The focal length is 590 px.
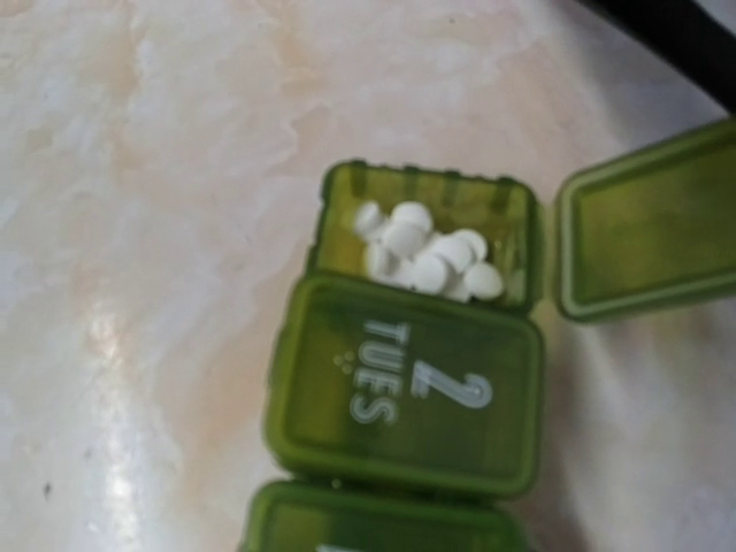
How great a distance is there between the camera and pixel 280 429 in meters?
0.076

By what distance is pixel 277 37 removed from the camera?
161 millimetres

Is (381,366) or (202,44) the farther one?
(202,44)

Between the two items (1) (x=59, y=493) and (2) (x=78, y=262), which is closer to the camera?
(1) (x=59, y=493)

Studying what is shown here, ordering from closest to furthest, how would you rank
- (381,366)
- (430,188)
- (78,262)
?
(381,366) → (430,188) → (78,262)

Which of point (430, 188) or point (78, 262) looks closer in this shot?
point (430, 188)

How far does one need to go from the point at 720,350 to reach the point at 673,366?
1.2 cm

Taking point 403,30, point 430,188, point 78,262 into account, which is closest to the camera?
point 430,188

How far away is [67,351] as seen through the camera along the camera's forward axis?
12.4cm

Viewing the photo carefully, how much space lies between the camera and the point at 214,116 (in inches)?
5.90

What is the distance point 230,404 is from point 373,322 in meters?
0.046

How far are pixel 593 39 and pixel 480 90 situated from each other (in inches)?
1.54

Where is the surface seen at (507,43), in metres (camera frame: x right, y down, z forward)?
(0.040, -0.064, 0.152)

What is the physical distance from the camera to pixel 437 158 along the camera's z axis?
13.7 cm

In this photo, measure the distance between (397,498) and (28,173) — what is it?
0.134 m

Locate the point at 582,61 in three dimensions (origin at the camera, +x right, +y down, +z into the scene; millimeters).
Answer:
(59, -58, 147)

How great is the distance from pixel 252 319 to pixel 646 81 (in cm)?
11.8

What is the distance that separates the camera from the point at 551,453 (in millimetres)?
105

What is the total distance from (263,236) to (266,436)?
0.211ft

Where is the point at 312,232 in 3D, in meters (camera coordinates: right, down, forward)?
(-0.011, -0.010, 0.131)

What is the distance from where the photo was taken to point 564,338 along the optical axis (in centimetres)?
11.5

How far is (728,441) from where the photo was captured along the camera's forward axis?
0.334ft

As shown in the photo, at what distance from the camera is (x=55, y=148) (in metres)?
0.152
